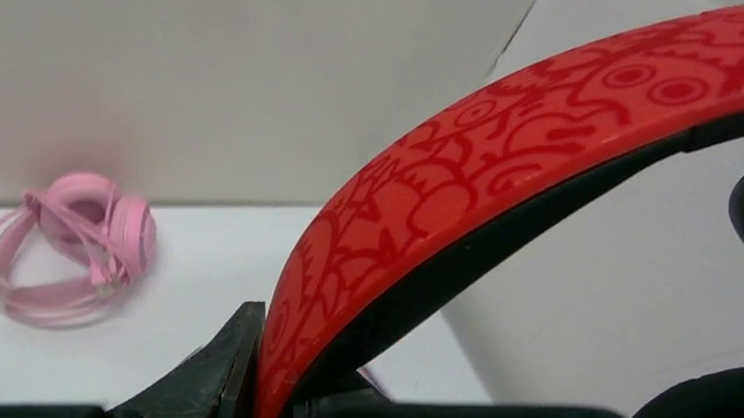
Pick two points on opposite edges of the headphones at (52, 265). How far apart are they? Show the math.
True size: about 19.7 cm
Edge pixels: (6, 314), (121, 194)
Size in pixels = sqrt((121 - 6)^2 + (314 - 194)^2) = 166 px
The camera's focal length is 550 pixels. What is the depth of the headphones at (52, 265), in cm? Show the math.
Depth = focal length * true size / size in pixels = 550 * 19.7 / 166 = 65.3 cm
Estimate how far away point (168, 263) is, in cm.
78.0
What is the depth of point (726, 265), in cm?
59.5
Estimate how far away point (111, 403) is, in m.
0.62
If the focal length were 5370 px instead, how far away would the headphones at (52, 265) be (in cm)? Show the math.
Depth = focal length * true size / size in pixels = 5370 * 19.7 / 166 = 637.3 cm
